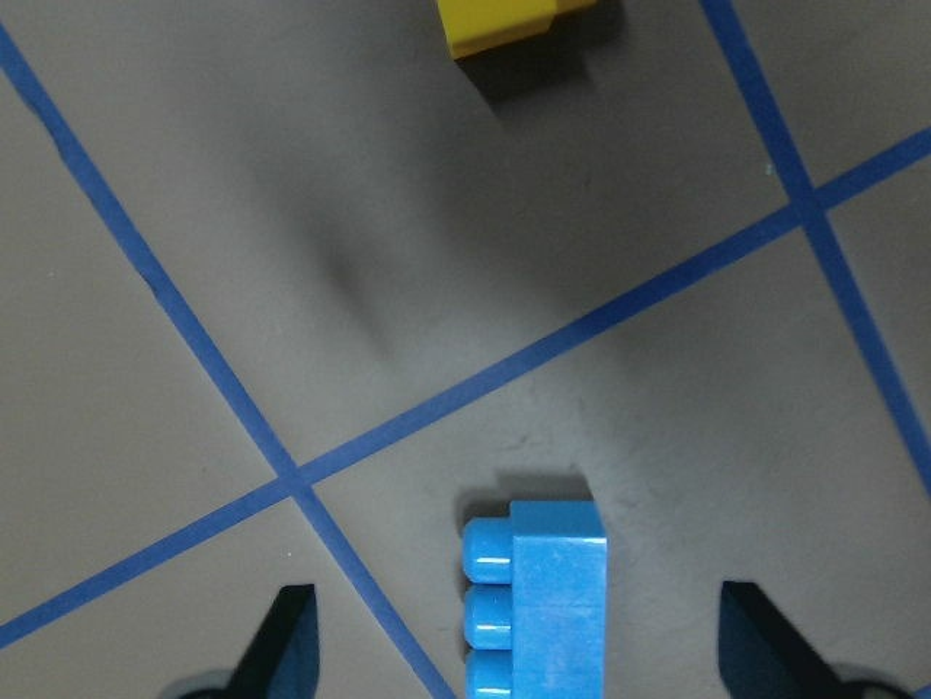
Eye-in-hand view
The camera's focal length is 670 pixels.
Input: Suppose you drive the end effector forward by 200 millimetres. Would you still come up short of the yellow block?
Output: No
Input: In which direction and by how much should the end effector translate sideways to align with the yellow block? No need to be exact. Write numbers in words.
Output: Ten millimetres left
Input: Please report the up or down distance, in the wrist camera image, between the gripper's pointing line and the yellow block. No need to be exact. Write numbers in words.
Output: One hundred fifty-eight millimetres up
